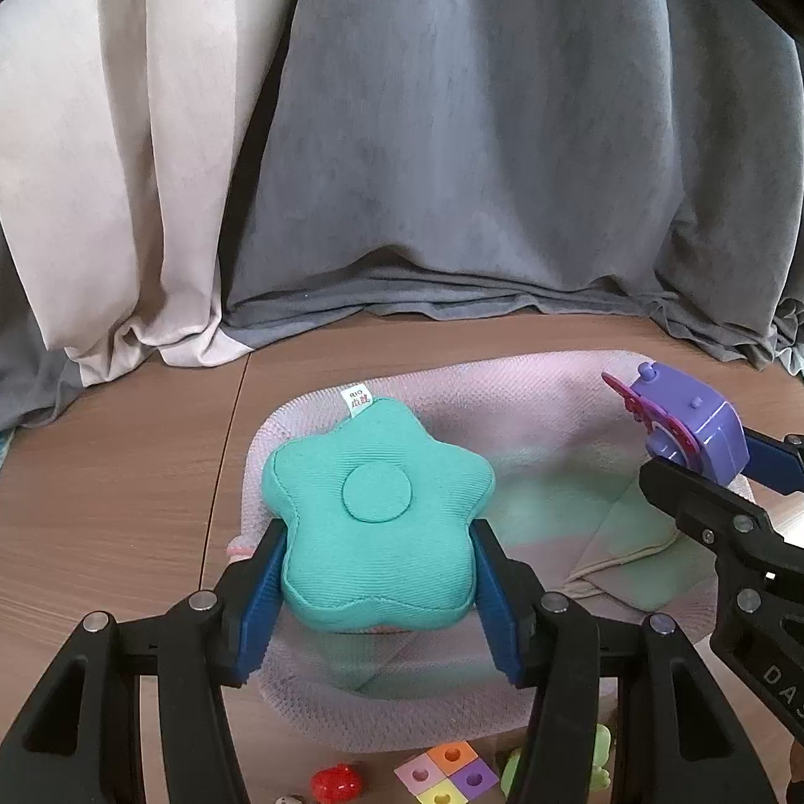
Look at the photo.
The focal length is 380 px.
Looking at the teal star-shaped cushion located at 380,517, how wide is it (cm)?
Just about 5.9 centimetres.

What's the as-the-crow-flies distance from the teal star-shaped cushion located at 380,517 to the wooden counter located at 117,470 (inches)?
About 12.3 inches apart.

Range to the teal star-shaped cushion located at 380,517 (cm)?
It's 10.5 centimetres away.

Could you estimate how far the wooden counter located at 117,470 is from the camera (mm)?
Somewhere near 298 millimetres.

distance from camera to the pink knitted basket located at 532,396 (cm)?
17.5 centimetres from the camera.

